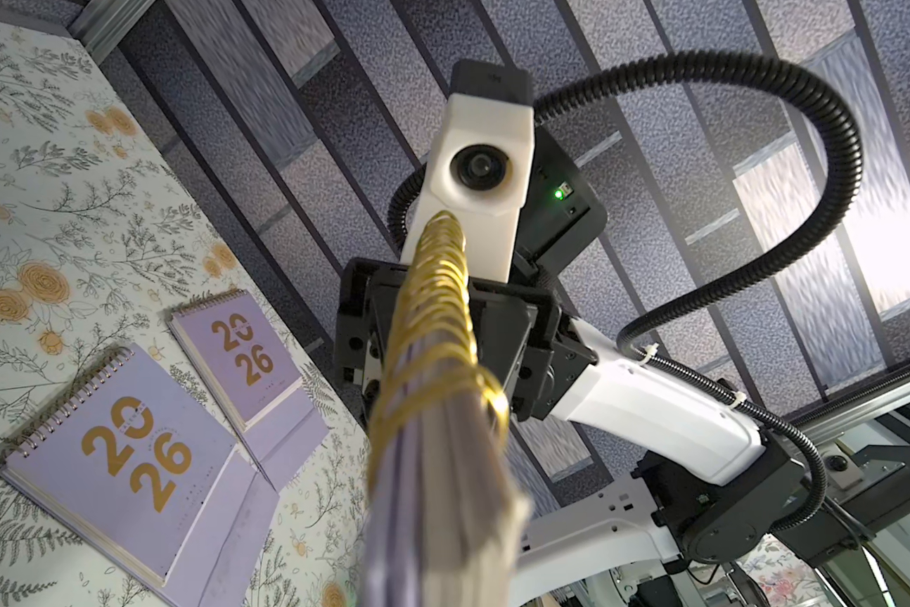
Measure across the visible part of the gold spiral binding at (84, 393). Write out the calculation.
Real size: about 12.0 cm
Opposite edges: (20, 452), (132, 350)
Size in pixels = sqrt((132 - 20)^2 + (452 - 350)^2) = 151 px
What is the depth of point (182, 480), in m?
0.419
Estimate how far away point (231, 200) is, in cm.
73.5
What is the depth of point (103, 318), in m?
0.443
